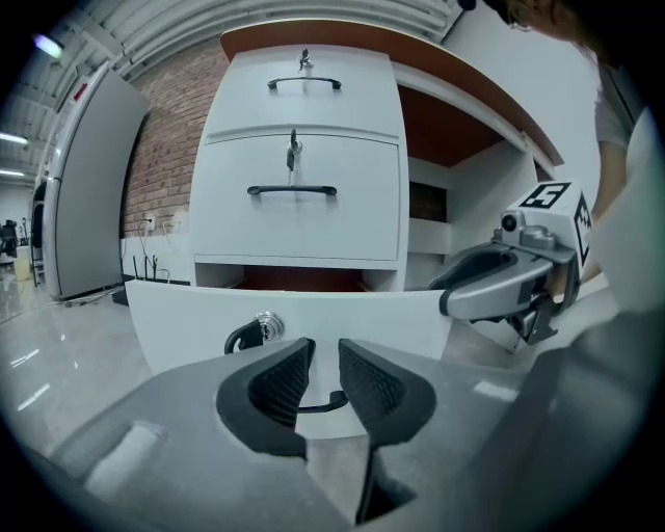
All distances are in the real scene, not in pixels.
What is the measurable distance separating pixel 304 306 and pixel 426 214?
0.90m

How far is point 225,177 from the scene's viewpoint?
0.18 meters

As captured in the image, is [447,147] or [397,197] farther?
[447,147]

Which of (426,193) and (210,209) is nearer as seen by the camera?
(210,209)

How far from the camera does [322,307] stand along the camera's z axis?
113mm

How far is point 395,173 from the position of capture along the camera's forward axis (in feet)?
0.65

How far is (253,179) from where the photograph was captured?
188mm

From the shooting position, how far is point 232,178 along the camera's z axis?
18.5 centimetres

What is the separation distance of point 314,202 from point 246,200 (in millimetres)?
92

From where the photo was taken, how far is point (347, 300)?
11.4 cm

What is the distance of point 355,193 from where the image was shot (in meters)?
0.20

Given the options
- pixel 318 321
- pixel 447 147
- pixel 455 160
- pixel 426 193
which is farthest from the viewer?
pixel 426 193

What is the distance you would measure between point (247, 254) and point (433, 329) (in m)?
0.23

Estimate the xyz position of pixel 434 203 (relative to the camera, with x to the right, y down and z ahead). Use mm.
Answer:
(593, -336, 749)

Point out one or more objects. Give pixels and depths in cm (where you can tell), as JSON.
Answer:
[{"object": "brown-edged counter", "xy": [437, 74]}, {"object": "tall grey cabinet", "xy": [80, 197]}, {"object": "black drawer handle", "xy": [334, 402]}, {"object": "round key lock", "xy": [269, 326], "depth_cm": 10.9}, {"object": "red brick wall", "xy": [171, 156]}]

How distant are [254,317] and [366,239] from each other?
0.16 meters

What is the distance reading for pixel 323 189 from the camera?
183 mm

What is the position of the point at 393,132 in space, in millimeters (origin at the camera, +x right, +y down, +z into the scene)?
(99, -200, 189)
